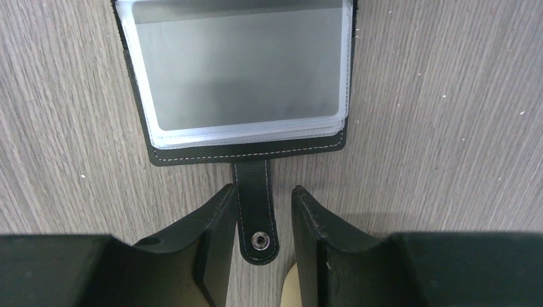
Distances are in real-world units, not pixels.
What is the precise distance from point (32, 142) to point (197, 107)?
85 millimetres

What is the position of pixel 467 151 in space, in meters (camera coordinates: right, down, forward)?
(0.120, -0.003, 0.166)

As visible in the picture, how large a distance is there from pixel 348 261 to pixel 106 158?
0.137 m

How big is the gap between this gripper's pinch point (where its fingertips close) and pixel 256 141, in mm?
28

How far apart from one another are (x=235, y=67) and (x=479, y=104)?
0.136 metres

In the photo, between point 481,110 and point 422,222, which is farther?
point 422,222

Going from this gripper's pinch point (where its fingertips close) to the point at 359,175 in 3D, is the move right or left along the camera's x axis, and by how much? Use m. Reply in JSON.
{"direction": "right", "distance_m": 0.057}

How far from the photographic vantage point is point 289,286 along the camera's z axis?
174 millimetres

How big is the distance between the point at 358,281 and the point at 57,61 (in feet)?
0.476

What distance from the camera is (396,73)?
0.460 ft

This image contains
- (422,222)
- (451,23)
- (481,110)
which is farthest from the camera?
(422,222)

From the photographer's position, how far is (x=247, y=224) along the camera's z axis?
0.147 m

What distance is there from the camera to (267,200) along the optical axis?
0.498 feet

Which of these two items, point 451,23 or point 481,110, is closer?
point 451,23

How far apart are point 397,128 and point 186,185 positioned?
0.122 meters

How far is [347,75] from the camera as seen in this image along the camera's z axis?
12.7cm

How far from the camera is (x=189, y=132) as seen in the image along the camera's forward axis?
0.428ft

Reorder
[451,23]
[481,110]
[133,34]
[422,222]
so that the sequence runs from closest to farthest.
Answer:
[133,34] < [451,23] < [481,110] < [422,222]

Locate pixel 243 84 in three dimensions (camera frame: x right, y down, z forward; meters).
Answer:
(-0.011, -0.032, 0.123)

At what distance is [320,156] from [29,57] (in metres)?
0.144

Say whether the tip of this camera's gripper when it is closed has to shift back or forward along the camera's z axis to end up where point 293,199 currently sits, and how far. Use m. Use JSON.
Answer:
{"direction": "back", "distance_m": 0.022}

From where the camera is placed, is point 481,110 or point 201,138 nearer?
point 201,138

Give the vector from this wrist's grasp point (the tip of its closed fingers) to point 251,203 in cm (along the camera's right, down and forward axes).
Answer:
(-0.6, 0.7, 0.1)

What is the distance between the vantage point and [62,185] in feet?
0.476

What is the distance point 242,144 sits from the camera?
13.9 centimetres

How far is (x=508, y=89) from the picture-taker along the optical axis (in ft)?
0.495

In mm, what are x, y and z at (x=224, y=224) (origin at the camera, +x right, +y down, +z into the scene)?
(-16, 25, 103)
